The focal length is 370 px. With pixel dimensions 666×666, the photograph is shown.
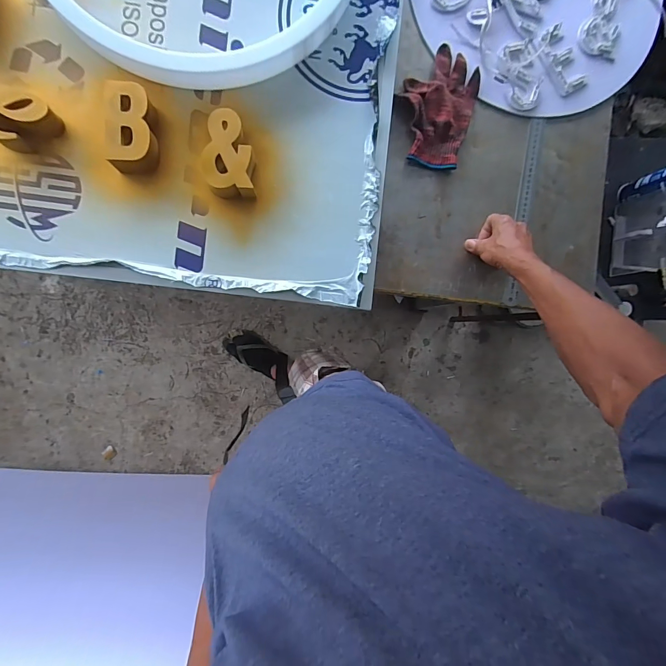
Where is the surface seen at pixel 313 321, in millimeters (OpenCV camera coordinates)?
(-73, -41, 1374)

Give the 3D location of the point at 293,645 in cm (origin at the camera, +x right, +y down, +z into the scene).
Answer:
(-2.2, 17.1, 20.5)

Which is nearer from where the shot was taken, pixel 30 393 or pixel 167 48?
pixel 167 48

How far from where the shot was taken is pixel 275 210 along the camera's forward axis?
0.586 metres

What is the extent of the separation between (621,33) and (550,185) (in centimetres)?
28.6

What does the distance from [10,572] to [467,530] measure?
5.010 feet

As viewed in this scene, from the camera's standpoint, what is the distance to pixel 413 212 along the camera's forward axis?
0.627 meters

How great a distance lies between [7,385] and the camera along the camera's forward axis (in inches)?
50.26

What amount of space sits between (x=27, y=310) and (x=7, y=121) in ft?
3.289

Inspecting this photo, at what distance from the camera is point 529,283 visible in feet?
1.614

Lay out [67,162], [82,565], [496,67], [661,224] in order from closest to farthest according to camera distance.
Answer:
[67,162] → [496,67] → [661,224] → [82,565]

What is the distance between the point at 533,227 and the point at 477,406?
94.4 centimetres

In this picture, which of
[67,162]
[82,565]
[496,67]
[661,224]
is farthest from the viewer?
[82,565]

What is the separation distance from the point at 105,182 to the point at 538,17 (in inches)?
29.51

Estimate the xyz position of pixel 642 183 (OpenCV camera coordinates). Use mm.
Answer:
(648, -313, 783)

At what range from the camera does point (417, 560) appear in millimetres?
199

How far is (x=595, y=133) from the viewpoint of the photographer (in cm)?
65.6

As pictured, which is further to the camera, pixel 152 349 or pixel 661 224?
pixel 152 349

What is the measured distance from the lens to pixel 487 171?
0.637 m

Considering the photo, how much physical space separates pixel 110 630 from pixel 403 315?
147.7 cm

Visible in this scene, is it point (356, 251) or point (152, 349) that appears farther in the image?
point (152, 349)

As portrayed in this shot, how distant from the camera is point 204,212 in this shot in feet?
1.869

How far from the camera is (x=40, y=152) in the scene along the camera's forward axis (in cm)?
54.2
